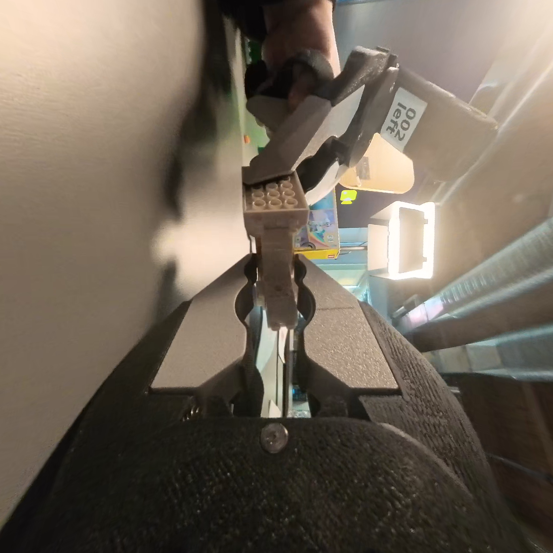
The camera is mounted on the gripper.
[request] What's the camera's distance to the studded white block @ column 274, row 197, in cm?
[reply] 11.7 cm
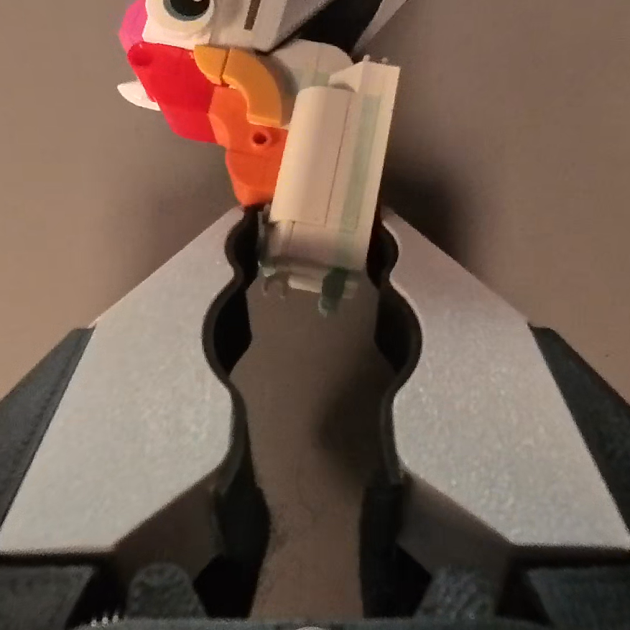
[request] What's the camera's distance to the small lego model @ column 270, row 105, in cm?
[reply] 12.8 cm
